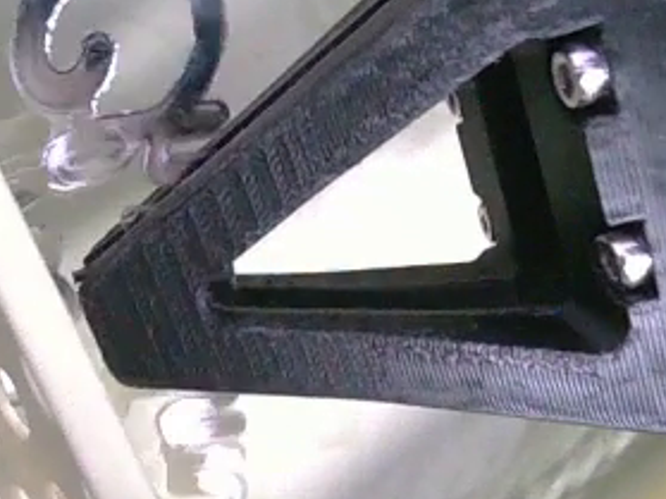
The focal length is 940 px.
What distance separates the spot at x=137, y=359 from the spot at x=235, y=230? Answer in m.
They're about 0.021m apart.
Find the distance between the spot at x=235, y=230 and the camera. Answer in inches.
Estimated at 4.2in.
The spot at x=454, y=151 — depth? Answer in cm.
It's roughly 23.6cm from the lens.
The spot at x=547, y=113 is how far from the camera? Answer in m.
It's 0.111m away.
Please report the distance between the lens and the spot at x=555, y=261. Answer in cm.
It's roughly 12.0cm from the lens.
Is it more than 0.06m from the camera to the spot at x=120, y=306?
yes
